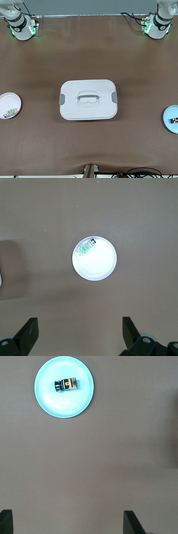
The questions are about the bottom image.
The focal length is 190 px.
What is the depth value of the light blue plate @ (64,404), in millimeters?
603 millimeters

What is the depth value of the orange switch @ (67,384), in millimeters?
563 millimeters

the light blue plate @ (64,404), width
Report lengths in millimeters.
187 millimeters

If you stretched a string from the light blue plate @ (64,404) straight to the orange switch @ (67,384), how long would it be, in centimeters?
6.6 centimeters

